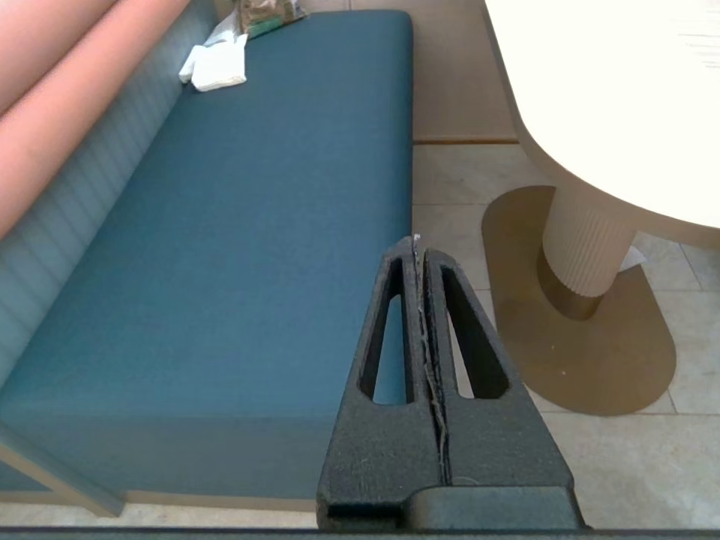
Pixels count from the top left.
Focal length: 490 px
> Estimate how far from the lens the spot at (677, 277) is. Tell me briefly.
Looking through the camera, the spot at (677, 277) is about 1311 mm away.
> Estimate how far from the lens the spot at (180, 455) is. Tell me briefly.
Looking through the camera, the spot at (180, 455) is about 682 mm away.
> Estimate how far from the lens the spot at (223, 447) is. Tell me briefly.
Looking through the camera, the spot at (223, 447) is about 645 mm away.
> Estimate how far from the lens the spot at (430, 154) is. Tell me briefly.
Looking through the camera, the spot at (430, 154) is about 1725 mm away.
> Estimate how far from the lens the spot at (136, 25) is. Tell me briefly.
Looking through the camera, the spot at (136, 25) is about 849 mm away.
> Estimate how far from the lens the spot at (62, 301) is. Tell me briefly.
Looking through the camera, the spot at (62, 301) is about 715 mm away.
